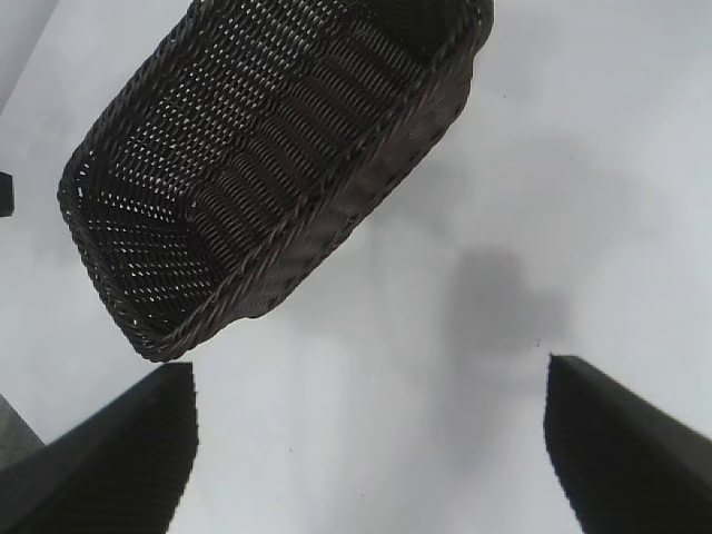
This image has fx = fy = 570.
point-to-point distance the spot at 501,55–the spot at 303,31 (cm):
14.1
d(the spot at 589,195, the spot at 358,314) (cm):
15.8
camera-to-spot at 623,448 distance (cm):
9.1
the spot at 501,55 behind the spot at 589,195 (depth) (cm):
5.4
